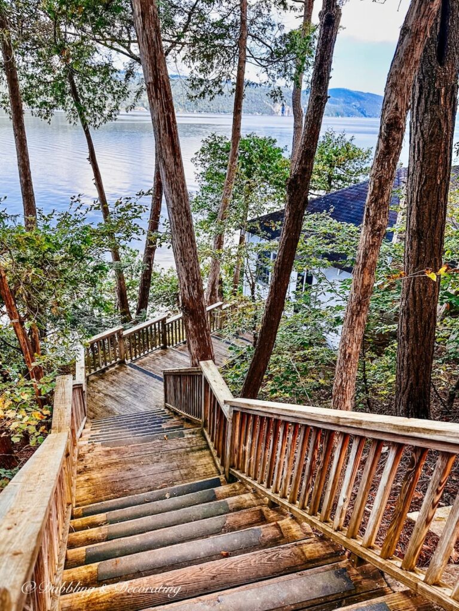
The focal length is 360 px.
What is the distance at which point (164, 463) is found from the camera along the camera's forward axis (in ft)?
12.1

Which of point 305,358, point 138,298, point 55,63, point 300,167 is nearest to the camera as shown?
point 300,167

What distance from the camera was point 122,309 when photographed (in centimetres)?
1186

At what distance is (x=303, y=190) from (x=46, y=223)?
5.03 metres

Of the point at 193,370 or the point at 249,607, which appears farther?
the point at 193,370

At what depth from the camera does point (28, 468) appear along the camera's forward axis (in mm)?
1678

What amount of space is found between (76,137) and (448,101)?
5102 cm

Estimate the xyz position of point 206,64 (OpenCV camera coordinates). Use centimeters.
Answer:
(-62, -648, 978)

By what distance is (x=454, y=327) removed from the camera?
15.0 ft

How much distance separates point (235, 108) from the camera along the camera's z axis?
1022 cm

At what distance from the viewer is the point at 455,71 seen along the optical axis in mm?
3104

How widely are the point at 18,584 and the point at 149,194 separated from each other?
35.4 ft

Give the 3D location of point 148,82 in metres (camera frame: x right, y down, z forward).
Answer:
(-1.00, -2.75, 4.50)

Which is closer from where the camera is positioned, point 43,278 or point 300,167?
point 300,167

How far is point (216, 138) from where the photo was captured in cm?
1341

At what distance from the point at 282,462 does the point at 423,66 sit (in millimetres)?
3458

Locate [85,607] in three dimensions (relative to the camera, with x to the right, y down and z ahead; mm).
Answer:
(-680, 1424, 1721)

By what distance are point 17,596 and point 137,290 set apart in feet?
50.2

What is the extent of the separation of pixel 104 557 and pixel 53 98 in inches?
423

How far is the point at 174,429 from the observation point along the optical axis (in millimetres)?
4957

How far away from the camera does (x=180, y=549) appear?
209 cm

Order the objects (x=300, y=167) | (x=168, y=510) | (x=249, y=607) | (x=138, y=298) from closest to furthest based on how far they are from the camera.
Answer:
(x=249, y=607) → (x=168, y=510) → (x=300, y=167) → (x=138, y=298)

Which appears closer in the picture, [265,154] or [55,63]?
[55,63]
